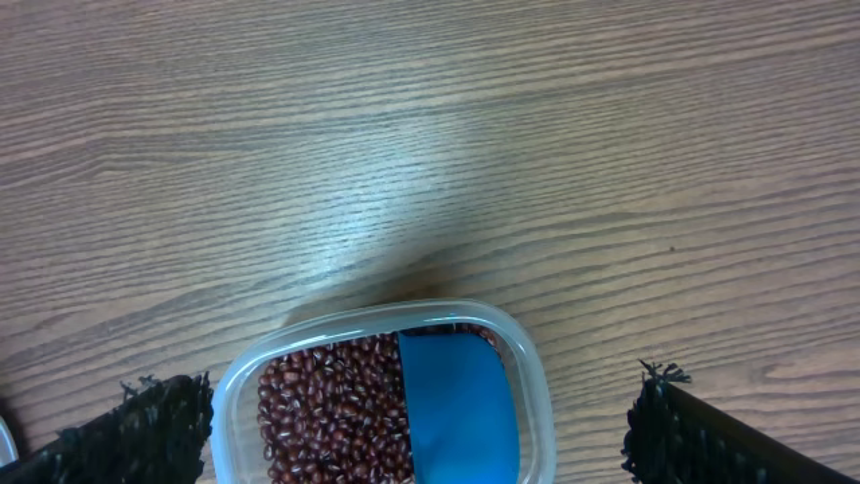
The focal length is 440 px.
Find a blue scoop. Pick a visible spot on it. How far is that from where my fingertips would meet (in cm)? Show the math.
Where the fingertips would meet: pixel (425, 399), depth ≈ 9.5 cm
Blue scoop: pixel (464, 436), depth ≈ 18.6 cm
Ahead = object depth − fingertip depth = 18.6 − 9.5 = 9.1 cm
Right of the fingertips ≈ 1.6 cm
Down from the fingertips ≈ 4.9 cm
Total distance = √(ahead² + right² + down²) = √(9.1² + 1.6² + 4.9²) = 10.5 cm
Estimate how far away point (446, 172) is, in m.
0.274
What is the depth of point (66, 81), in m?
0.262
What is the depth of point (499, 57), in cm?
27.4
